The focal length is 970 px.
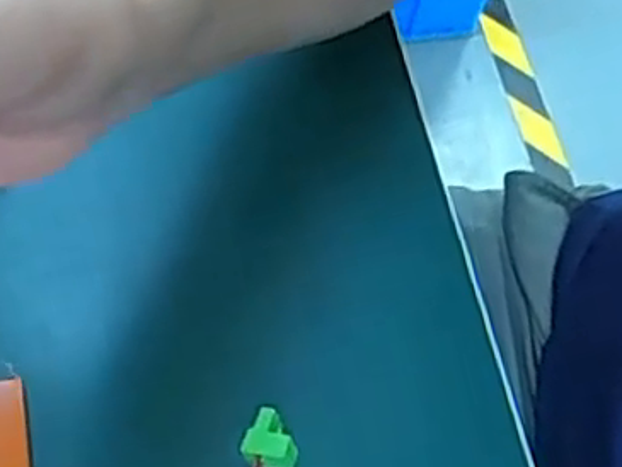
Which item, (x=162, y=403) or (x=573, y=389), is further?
(x=573, y=389)

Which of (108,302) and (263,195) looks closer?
(108,302)

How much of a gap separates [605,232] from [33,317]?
309 millimetres

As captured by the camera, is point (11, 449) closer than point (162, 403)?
Yes

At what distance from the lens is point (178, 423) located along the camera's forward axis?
1.217ft

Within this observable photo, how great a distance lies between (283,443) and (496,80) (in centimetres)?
106.4

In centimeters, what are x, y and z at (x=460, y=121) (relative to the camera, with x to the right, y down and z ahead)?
(18.6, -14.0, 131.9)

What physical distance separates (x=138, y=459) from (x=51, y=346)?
5.4 cm

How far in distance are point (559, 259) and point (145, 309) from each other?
258 millimetres

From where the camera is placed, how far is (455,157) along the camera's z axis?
1.310m

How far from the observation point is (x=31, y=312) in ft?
1.162

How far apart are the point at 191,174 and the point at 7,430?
13.1cm

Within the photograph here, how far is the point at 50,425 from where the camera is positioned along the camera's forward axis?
1.124 ft

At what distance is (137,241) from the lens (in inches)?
15.11

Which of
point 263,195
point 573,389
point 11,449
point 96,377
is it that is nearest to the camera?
point 11,449

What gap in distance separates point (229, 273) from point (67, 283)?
0.070 m

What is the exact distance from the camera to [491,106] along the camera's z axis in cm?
131.8

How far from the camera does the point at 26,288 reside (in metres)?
0.355

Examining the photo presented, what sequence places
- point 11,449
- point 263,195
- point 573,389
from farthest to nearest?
point 573,389
point 263,195
point 11,449

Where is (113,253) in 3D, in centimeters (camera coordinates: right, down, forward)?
(-7.8, 0.8, 37.7)

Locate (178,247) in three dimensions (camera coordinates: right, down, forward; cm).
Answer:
(-5.4, 0.6, 39.4)

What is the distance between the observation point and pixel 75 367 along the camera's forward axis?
1.179 feet

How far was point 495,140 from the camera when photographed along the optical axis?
131.6 centimetres
